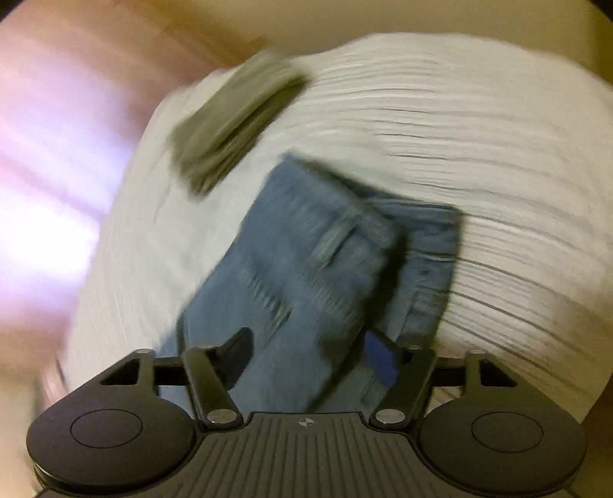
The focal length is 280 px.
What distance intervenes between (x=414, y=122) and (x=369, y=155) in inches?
2.25

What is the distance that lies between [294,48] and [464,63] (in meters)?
1.759

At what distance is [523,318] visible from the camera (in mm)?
134

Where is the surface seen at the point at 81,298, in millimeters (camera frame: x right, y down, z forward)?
(-1007, 133, 1043)

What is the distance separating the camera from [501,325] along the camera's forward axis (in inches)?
5.61

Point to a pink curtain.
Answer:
(42, 153)

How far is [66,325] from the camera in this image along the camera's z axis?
149.8 centimetres

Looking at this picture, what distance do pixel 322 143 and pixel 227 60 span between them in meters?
1.857

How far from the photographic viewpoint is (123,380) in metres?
0.075

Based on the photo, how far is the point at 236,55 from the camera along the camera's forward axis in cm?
157.1

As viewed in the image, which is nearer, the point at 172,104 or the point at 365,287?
the point at 365,287

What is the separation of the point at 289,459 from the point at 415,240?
6.86 inches

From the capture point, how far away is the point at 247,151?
0.432 meters

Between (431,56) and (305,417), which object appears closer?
(305,417)

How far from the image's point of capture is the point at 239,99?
0.425 m

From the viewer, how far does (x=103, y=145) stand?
1295 millimetres

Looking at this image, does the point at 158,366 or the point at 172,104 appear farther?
the point at 172,104

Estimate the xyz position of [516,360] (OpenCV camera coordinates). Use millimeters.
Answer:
(127, 54, 132)
